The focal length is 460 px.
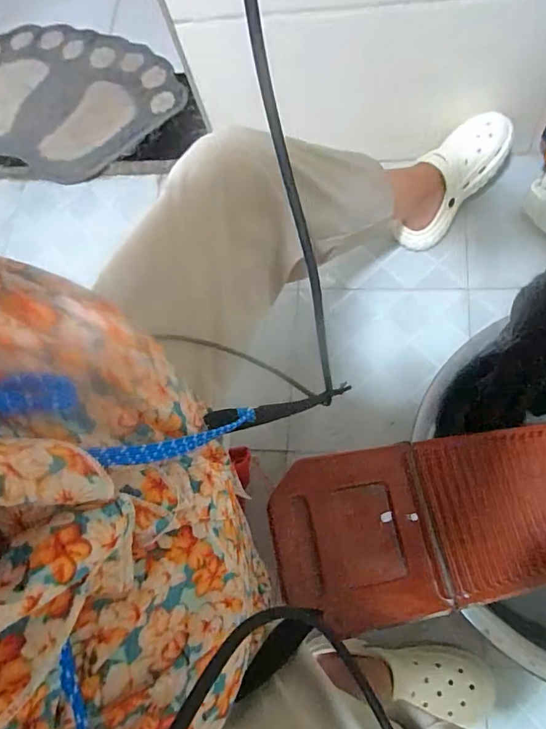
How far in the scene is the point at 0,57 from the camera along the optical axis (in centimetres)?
123.7

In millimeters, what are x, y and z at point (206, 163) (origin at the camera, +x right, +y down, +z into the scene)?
(-62, -200, 524)

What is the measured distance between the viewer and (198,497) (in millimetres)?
194

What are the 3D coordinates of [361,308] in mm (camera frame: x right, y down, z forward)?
(165, -93, 835)

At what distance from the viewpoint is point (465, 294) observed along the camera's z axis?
81.3 centimetres

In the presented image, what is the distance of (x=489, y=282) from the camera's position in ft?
2.676

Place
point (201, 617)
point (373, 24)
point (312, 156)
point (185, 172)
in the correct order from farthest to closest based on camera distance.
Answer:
point (373, 24) > point (312, 156) > point (185, 172) > point (201, 617)

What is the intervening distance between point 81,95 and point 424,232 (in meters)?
0.824

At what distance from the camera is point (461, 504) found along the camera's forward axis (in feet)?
1.648

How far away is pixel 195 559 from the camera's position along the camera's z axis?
0.589ft

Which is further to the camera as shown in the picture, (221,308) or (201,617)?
(221,308)

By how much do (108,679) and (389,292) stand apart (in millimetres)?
776

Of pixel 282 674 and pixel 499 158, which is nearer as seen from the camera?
pixel 282 674

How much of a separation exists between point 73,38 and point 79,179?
15.77 inches

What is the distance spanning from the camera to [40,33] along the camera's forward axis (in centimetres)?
124.4

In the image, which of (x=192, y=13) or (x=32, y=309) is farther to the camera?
(x=192, y=13)

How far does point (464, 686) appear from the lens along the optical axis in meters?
0.509

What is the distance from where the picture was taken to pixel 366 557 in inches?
18.41

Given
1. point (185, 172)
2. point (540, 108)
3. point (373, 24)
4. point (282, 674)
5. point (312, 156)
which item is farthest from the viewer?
point (540, 108)

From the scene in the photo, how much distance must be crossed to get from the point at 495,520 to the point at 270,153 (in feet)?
1.577

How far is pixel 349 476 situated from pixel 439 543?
0.419ft

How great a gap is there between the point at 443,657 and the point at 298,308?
61.2 cm

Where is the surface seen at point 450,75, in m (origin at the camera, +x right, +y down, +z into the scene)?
(0.311, -0.483, 0.838)
